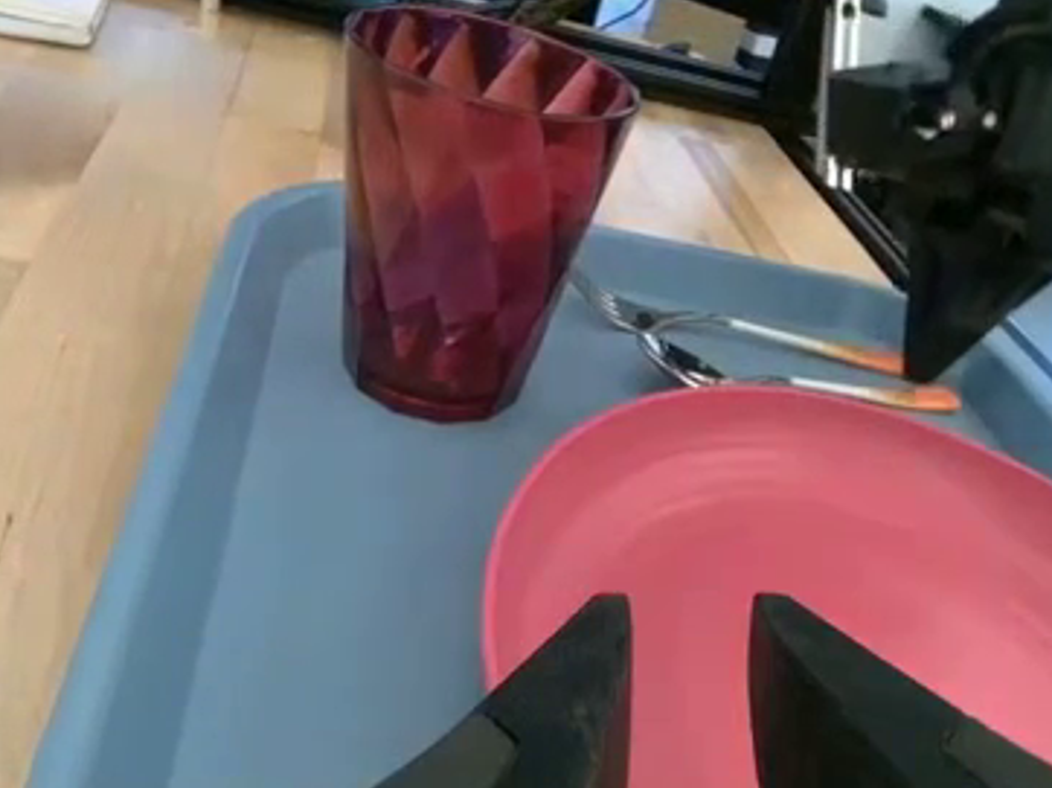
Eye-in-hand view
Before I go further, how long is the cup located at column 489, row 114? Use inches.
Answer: 5.2 inches
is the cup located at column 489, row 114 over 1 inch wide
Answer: Yes
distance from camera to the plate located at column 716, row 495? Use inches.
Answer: 13.0 inches
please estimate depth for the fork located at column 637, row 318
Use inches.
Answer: 16.9 inches
